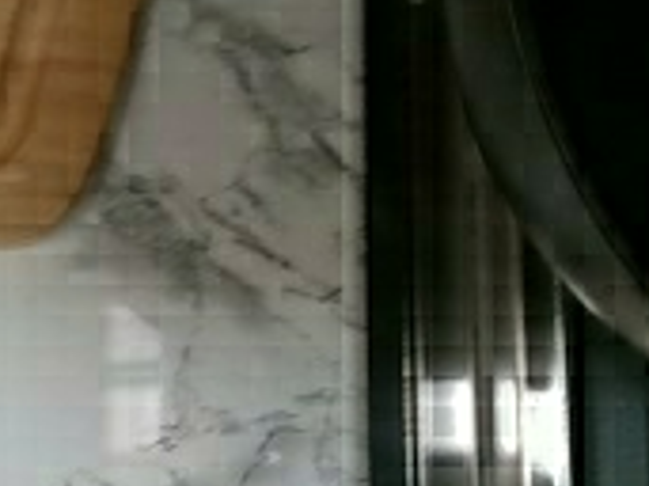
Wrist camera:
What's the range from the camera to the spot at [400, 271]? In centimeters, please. It's roughly 24.3 cm from the lens.
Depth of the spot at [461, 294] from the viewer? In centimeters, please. Roughly 24.3 cm.
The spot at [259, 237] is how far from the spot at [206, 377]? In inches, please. Roughly 1.4 in in a straight line.
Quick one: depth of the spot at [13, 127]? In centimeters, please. About 24.2 cm.
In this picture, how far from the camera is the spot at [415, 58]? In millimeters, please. It's roughly 243 mm from the lens.
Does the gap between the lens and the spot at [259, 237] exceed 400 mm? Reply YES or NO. NO
